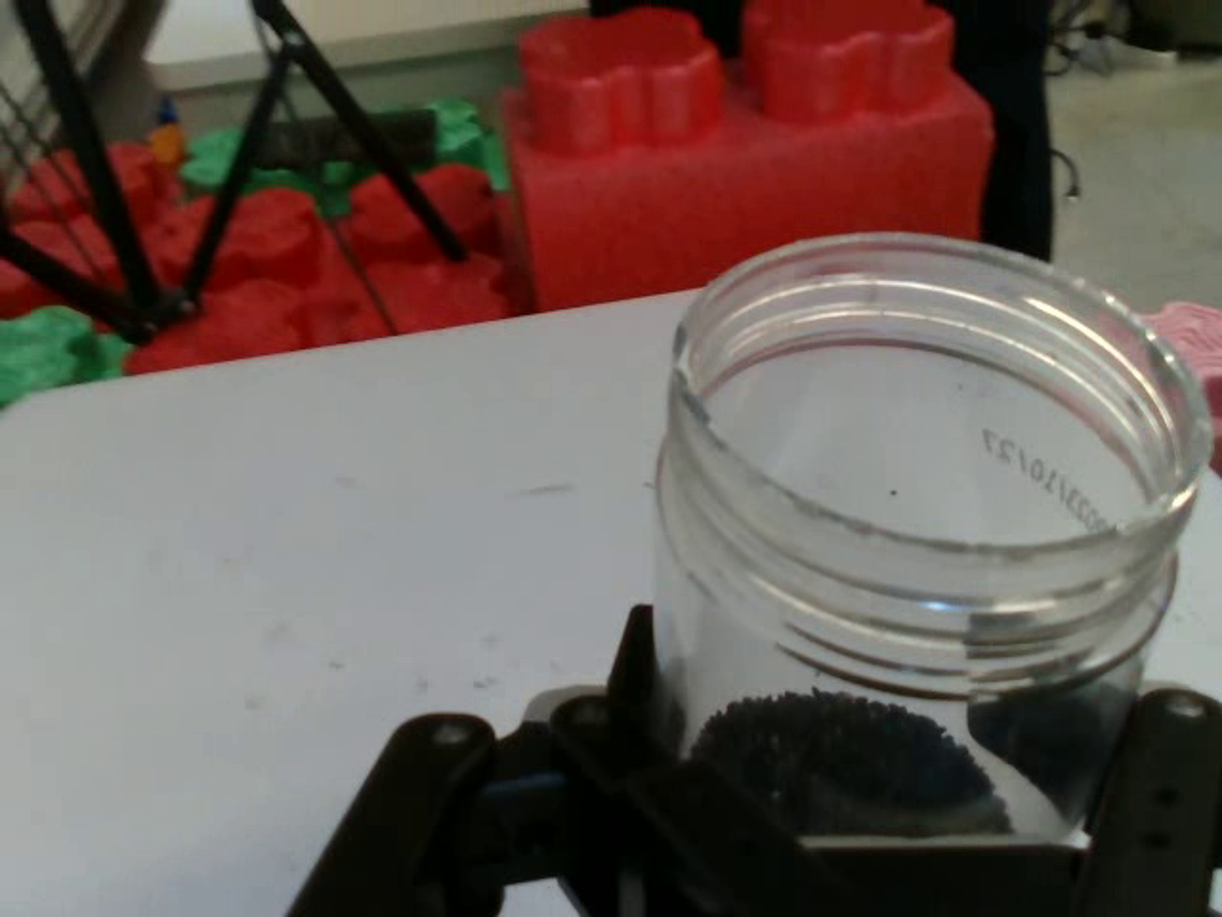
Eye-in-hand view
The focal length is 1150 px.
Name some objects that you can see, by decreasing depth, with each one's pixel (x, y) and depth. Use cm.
- green toy block: [459, 128]; 105.6 cm
- green toy block: [493, 151]; 105.6 cm
- large red toy block: [56, 188]; 103.9 cm
- pink toy block: [1196, 329]; 98.9 cm
- large red toy block: [275, 234]; 93.2 cm
- large red toy block: [382, 228]; 92.7 cm
- large red toy block: [81, 245]; 91.6 cm
- large red toy block: [436, 295]; 84.2 cm
- large red toy block: [256, 316]; 83.5 cm
- green toy block: [52, 346]; 82.4 cm
- black metal stand: [146, 306]; 80.9 cm
- large red toy block: [634, 172]; 71.6 cm

